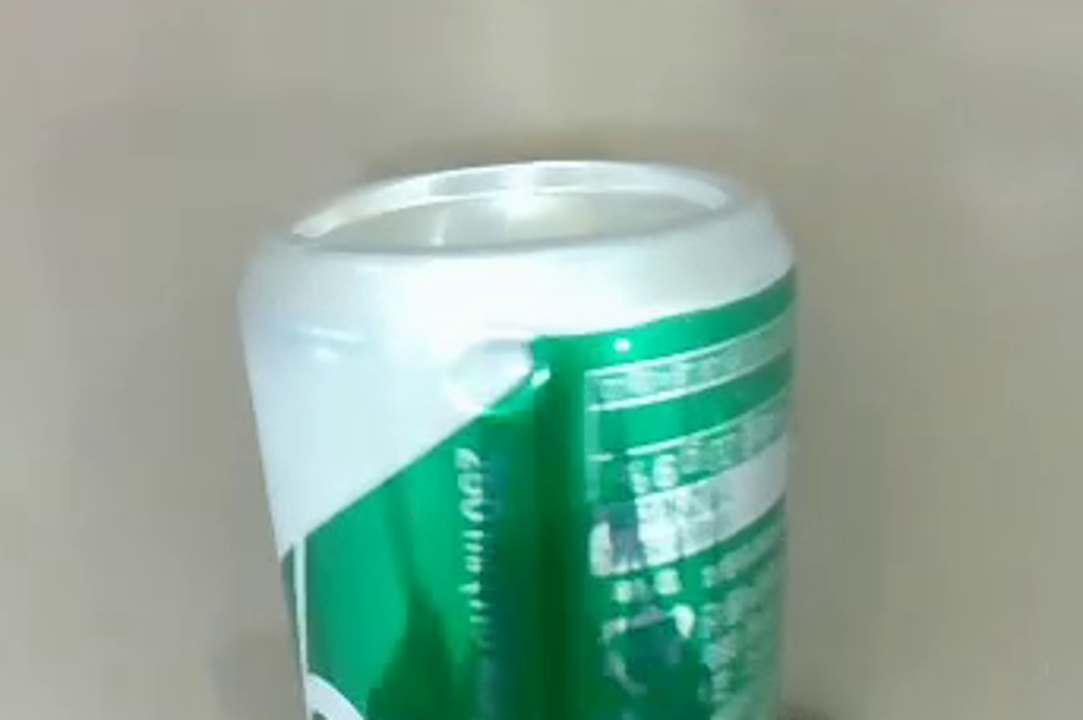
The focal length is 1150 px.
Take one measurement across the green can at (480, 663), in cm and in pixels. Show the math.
Real size ~ 4.6 cm
Endpoints: (301, 663), (781, 663)
Size in the image = 781 - 301 = 480 px
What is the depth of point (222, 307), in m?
0.145
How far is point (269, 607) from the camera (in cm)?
16.3
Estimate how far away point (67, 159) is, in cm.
14.3
